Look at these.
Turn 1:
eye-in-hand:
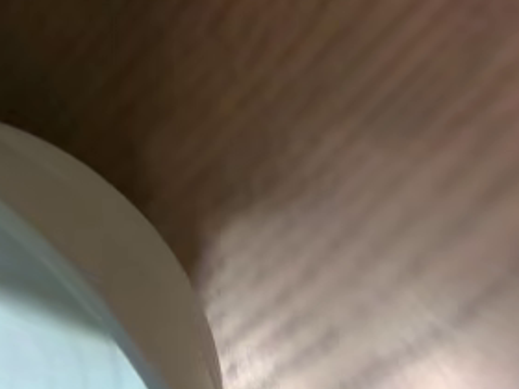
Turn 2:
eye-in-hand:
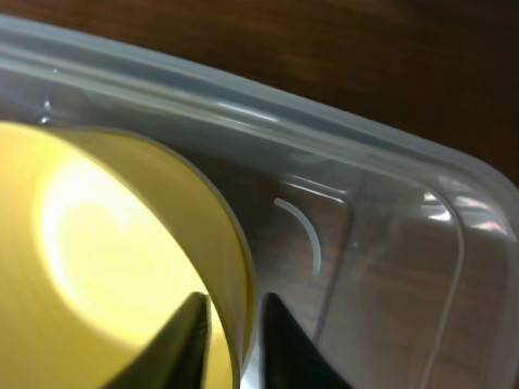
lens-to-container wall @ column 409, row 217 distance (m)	0.162
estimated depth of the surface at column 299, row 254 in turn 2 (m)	0.165
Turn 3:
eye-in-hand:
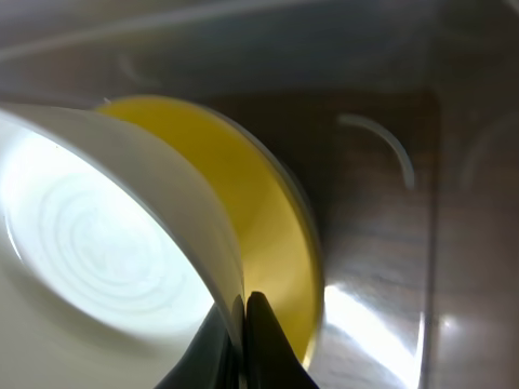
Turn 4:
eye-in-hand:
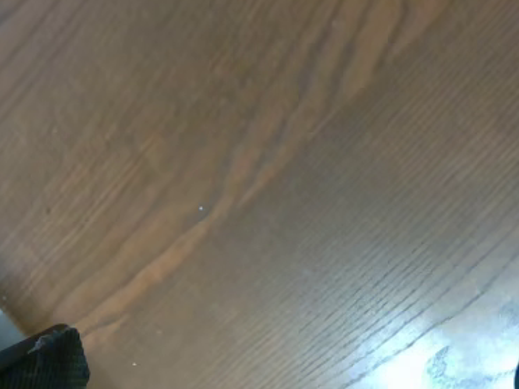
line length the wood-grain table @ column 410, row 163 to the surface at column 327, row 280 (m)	0.107
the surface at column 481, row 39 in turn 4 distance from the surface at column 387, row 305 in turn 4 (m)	0.194
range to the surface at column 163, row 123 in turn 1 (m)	0.125
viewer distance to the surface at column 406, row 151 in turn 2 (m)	0.161
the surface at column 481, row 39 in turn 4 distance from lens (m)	0.281
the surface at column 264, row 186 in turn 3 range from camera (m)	0.140
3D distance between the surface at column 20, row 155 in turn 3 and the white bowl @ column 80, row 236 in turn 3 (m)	0.035
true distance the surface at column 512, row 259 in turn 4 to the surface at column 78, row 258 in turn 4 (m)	0.346
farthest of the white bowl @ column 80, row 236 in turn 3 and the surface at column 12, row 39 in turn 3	surface at column 12, row 39 in turn 3
